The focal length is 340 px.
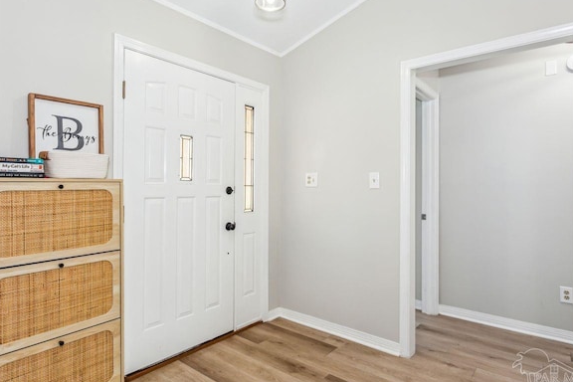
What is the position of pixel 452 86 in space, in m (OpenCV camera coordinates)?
(1.58, -1.00, 3.29)

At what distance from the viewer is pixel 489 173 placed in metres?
3.10

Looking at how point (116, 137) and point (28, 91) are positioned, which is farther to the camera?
point (116, 137)

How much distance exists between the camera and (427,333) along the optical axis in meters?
2.87

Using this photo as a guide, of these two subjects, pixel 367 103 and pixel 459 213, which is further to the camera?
pixel 459 213

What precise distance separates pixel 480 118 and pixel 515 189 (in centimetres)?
69

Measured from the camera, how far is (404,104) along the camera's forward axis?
2469 millimetres

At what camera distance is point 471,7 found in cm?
223

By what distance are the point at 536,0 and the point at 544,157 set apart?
134 centimetres

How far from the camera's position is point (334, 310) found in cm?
286

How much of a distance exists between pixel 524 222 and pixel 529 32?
5.24 ft

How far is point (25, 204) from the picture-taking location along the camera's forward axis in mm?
1475

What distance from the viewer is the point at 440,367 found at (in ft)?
7.59

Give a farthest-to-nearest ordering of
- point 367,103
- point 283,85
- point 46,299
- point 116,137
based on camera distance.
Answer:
point 283,85
point 367,103
point 116,137
point 46,299

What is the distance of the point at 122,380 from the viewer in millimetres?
1826

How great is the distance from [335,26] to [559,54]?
180cm

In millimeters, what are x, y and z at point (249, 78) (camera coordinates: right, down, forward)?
(-316, -956, 2910)

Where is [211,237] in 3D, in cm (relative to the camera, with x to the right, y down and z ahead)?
(-57, 35, 262)

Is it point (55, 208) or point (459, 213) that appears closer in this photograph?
point (55, 208)

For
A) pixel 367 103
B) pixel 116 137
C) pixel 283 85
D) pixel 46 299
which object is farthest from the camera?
pixel 283 85

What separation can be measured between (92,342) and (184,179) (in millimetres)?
1141

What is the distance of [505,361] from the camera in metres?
2.40

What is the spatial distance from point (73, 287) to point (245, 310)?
5.08 feet
